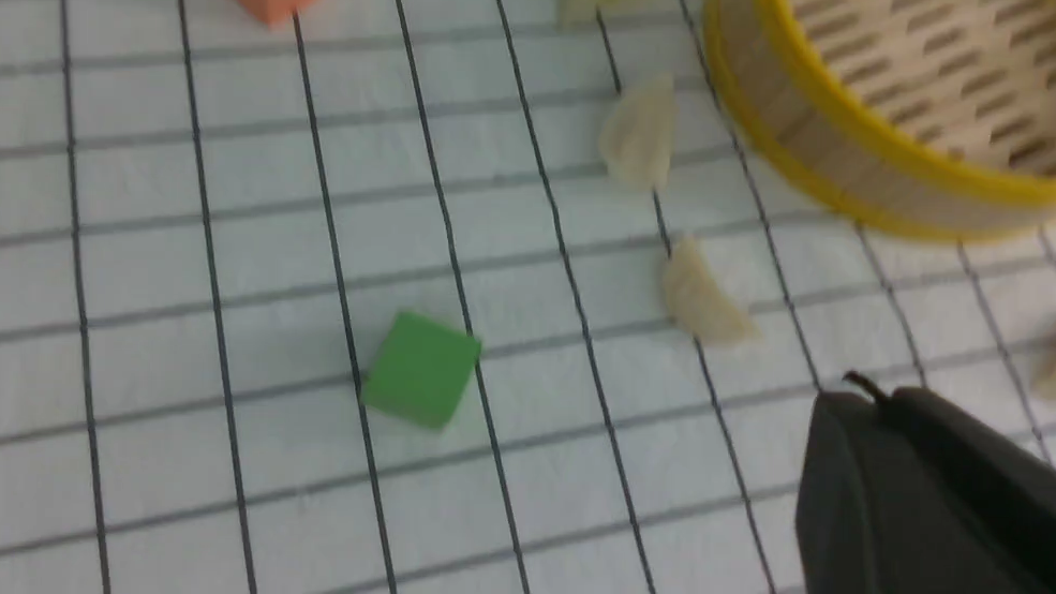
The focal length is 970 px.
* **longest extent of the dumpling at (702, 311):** 1.8 inches
